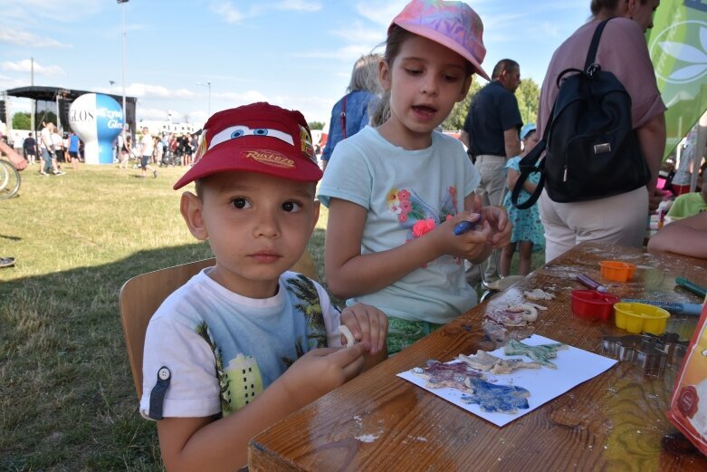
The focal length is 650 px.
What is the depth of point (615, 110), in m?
1.453
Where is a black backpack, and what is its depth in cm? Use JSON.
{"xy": [587, 139], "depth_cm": 146.7}
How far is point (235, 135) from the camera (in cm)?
90.9
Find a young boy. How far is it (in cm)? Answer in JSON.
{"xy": [249, 299], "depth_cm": 95.2}
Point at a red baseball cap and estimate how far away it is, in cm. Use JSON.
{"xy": [255, 145], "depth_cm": 89.4}
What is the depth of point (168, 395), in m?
0.809
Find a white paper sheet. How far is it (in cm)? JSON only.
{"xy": [530, 378], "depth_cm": 76.5}
